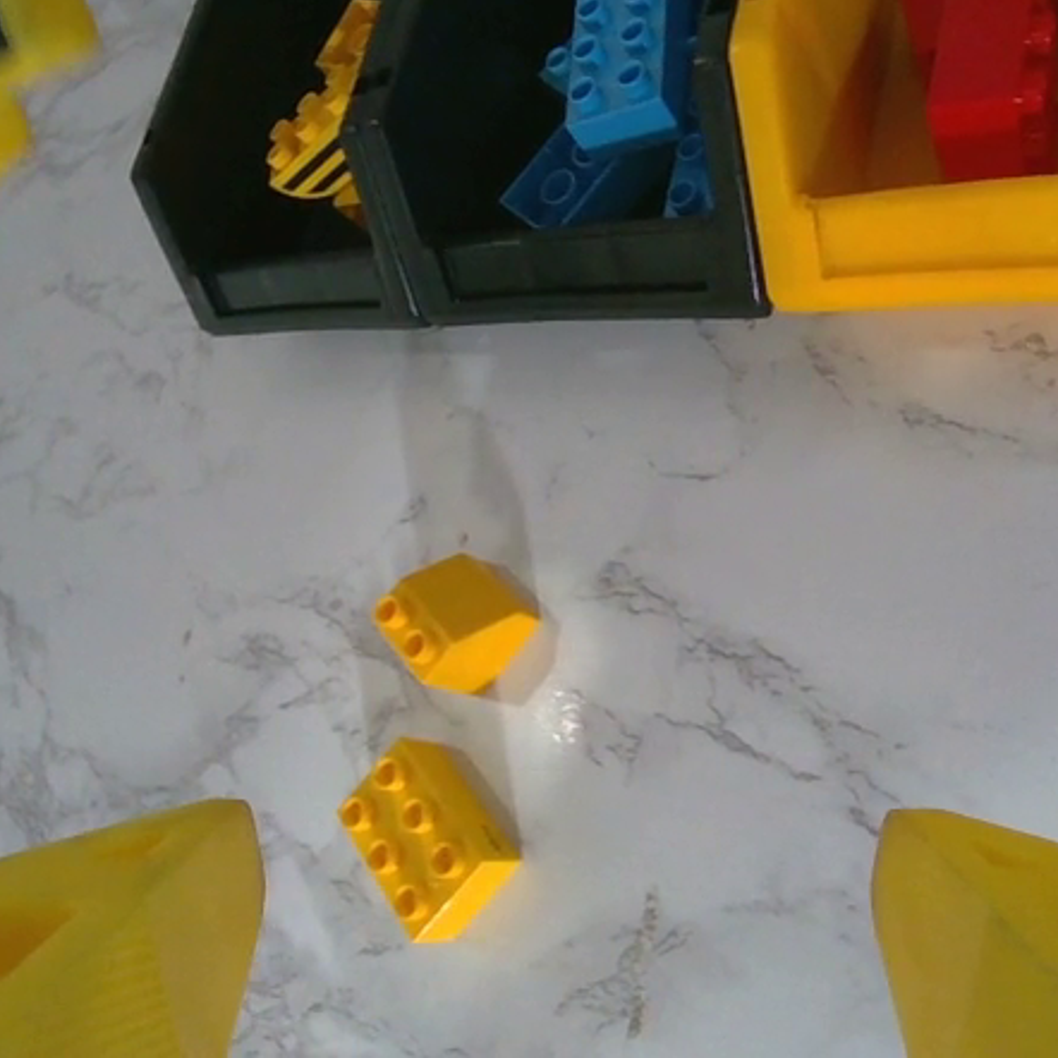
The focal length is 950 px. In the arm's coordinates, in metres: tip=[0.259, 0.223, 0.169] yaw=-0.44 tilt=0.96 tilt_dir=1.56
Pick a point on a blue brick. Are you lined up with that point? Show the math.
Blue brick: at (688, 183)
Spot straight below the gripper: (914, 884)
Error right in the image ≈ -0.032 m
Error up in the image ≈ 0.193 m
Image right, in the arm's axes = (cos(yaw), sin(yaw)) = (cos(-0.44), sin(-0.44)) = (0.905, -0.426)
Image up, in the arm's axes = (-sin(yaw), cos(yaw)) = (0.426, 0.905)
Move = error right · image right + error up · image up = -0.032 · (0.905, -0.426) + 0.193 · (0.426, 0.905) = (0.053, 0.188) m
Target = tip + move = (0.259, 0.223) + (0.053, 0.188) = (0.312, 0.411) m
Length of the move = √(0.053² + 0.188²) = 0.195 m
Lined up (within 0.02 m)? 0.195 ≥ 0.02, so no
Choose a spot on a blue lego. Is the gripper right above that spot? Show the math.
Blue lego: at (628, 77)
Spot straight below the gripper: (914, 884)
Error right in the image ≈ -0.040 m
Error up in the image ≈ 0.218 m
Image right, in the arm's axes = (cos(yaw), sin(yaw)) = (cos(-0.44), sin(-0.44)) = (0.905, -0.426)
Image up, in the arm's axes = (-sin(yaw), cos(yaw)) = (0.426, 0.905)
Move = error right · image right + error up · image up = -0.040 · (0.905, -0.426) + 0.218 · (0.426, 0.905) = (0.057, 0.214) m
Target = tip + move = (0.259, 0.223) + (0.057, 0.214) = (0.316, 0.437) m
Length of the move = √(0.057² + 0.214²) = 0.221 m
Lined up (within 0.02 m)? 0.221 ≥ 0.02, so no
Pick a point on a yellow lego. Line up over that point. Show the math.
Yellow lego: at (427, 836)
Spot straight below the gripper: (914, 884)
Error right in the image ≈ -0.125 m
Error up in the image ≈ 0.012 m
Image right, in the arm's axes = (cos(yaw), sin(yaw)) = (cos(-0.44), sin(-0.44)) = (0.905, -0.426)
Image up, in the arm's axes = (-sin(yaw), cos(yaw)) = (0.426, 0.905)
Move = error right · image right + error up · image up = -0.125 · (0.905, -0.426) + 0.012 · (0.426, 0.905) = (-0.108, 0.064) m
Target = tip + move = (0.259, 0.223) + (-0.108, 0.064) = (0.151, 0.287) m
Length of the move = √((-0.108)² + 0.064²) = 0.126 m
Lined up before the move (within 0.02 m)? 0.126 ≥ 0.02, so no
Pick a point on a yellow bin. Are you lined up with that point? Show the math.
Yellow bin: at (862, 230)
Spot straight below the gripper: (914, 884)
Error right in the image ≈ 0.017 m (measured in the arm's xy plane; from this camera angle, the point appears left of the landing spot)
Error up in the image ≈ 0.146 m
Image right, in the arm's axes = (cos(yaw), sin(yaw)) = (cos(-0.44), sin(-0.44)) = (0.905, -0.426)
Image up, in the arm's axes = (-sin(yaw), cos(yaw)) = (0.426, 0.905)
Move = error right · image right + error up · image up = 0.017 · (0.905, -0.426) + 0.146 · (0.426, 0.905) = (0.078, 0.125) m
Target = tip + move = (0.259, 0.223) + (0.078, 0.125) = (0.337, 0.348) m
Length of the move = √(0.078² + 0.125²) = 0.147 m
Lined up (within 0.02 m)? 0.147 ≥ 0.02, so no
